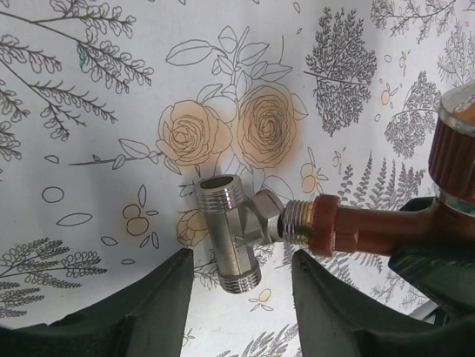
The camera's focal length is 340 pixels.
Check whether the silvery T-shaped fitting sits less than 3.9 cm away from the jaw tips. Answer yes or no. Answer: Yes
